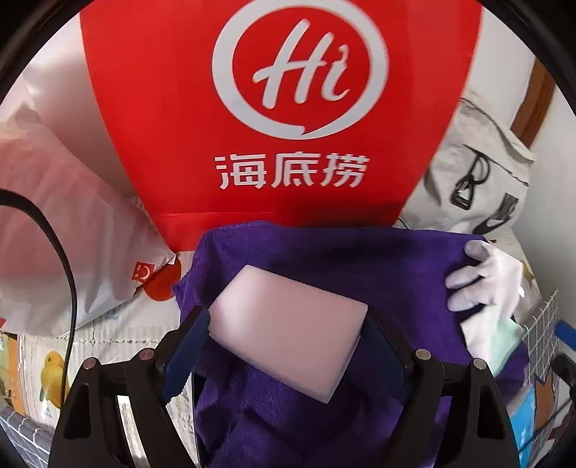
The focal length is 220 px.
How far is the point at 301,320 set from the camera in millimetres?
107

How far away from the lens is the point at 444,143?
15.5cm

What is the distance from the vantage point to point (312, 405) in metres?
0.13

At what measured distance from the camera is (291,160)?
125mm

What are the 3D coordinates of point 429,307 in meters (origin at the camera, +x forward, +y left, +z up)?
(0.179, -0.144, -0.057)

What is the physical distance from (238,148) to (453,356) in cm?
25.4

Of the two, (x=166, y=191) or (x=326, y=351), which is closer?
(x=326, y=351)

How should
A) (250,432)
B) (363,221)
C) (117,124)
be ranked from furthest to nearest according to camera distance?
(363,221) → (250,432) → (117,124)

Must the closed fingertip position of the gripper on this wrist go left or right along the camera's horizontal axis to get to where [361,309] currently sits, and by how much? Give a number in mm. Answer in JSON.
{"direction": "right", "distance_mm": 40}

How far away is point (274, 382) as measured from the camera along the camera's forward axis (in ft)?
0.46

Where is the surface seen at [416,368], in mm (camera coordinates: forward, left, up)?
(64, -50, -45)

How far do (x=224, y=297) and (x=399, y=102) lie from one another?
6.04 inches

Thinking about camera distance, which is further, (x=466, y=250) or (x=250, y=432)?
(x=466, y=250)

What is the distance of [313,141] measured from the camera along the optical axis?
115 millimetres

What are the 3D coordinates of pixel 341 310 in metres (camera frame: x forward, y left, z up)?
(0.107, -0.029, -0.031)

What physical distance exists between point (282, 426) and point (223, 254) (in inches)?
5.43

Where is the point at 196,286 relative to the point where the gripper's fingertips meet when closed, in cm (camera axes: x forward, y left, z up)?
(1.2, 6.0, 1.0)

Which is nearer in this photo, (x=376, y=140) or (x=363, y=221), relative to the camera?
(x=376, y=140)

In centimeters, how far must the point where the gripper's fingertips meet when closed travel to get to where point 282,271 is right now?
5.2

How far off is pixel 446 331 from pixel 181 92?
278 mm

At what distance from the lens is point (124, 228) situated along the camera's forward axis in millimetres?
149

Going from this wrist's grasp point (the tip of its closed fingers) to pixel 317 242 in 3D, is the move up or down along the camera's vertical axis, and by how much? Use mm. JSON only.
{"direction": "up", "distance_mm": 41}

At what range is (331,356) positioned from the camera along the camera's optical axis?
0.09 m

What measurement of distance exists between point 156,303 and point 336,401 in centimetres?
16.7

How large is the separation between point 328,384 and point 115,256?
17.5cm

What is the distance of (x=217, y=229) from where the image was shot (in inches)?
6.51

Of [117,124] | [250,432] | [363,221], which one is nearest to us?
[117,124]
